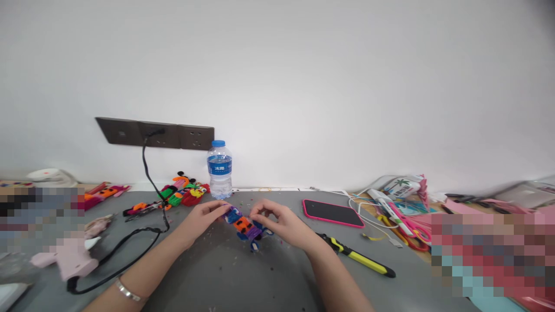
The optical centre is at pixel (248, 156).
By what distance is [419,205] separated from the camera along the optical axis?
0.485 m

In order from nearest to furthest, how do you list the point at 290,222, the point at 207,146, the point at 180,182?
1. the point at 290,222
2. the point at 207,146
3. the point at 180,182

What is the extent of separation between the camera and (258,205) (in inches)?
10.54

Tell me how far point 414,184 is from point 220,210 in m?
0.633

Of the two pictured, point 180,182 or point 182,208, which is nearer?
point 182,208

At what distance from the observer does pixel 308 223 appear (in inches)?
13.77

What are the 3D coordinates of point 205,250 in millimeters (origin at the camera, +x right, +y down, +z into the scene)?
(-85, 247, 269)

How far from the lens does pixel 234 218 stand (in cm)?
25.2

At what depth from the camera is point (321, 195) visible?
1.520 ft

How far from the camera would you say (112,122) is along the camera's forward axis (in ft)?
0.982

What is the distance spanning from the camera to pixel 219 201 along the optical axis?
29.1cm

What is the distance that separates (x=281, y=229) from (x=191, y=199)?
24.7 centimetres

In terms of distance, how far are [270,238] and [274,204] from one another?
126 mm

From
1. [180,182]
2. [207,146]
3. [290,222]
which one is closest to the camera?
[290,222]

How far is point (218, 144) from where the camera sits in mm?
324

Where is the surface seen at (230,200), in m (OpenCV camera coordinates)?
(-0.052, 0.173, 0.401)

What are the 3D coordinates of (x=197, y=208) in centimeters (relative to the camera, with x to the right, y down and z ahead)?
(-10.1, 13.8, 27.0)

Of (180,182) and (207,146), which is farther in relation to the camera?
(180,182)

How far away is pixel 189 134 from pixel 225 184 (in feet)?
0.650

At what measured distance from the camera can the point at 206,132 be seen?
1.062 feet

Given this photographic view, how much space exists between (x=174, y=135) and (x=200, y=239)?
31.4 centimetres

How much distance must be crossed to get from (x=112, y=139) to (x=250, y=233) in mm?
416
